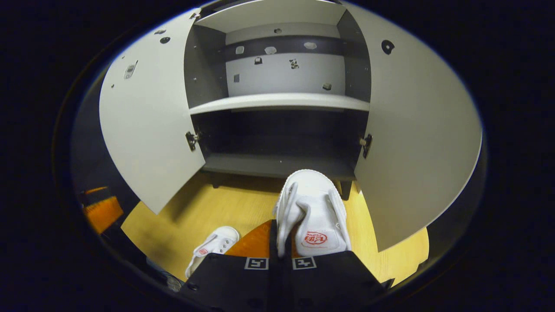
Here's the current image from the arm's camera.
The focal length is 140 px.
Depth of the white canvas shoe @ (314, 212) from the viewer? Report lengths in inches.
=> Close to 4.6 in.
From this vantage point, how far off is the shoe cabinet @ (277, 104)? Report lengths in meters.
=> Approximately 0.262 m.
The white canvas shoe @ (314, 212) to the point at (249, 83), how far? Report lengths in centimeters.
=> I'd say 58.3 cm.
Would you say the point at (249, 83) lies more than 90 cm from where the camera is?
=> Nope
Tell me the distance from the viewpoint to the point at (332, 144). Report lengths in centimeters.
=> The point at (332, 144) sits about 48.6 cm away.
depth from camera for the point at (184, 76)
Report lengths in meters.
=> 0.248 m from the camera.
